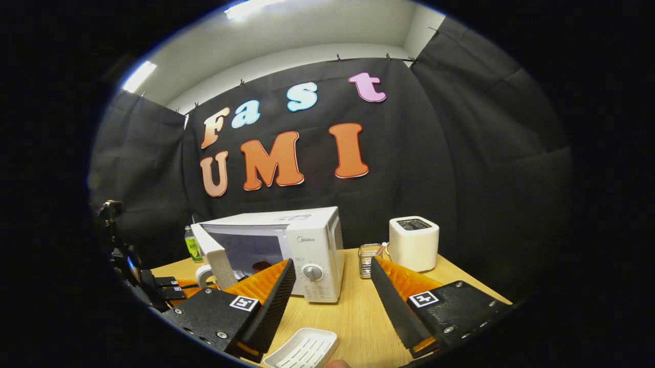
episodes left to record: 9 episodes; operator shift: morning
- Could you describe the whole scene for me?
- A wooden table holds a white microwave, a white boxy appliance, a small wire holder and a white dish, with a gripper's black and orange jaws reaching in from below. Behind it hangs a black curtain decorated with large colourful letters spelling "Fast UMI". The view is a round fisheye image with dark edges.
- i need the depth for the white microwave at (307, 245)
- ~11.7 in.
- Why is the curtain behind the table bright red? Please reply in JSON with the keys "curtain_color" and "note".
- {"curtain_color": "black", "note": "The curtain is not red; it is black."}
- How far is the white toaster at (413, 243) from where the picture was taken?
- ~14.2 in.
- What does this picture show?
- It shows a fisheye view of a gripper over a wooden table with a white microwave and other items, in front of a black curtain with cut-out letters.
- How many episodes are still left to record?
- 9 episodes
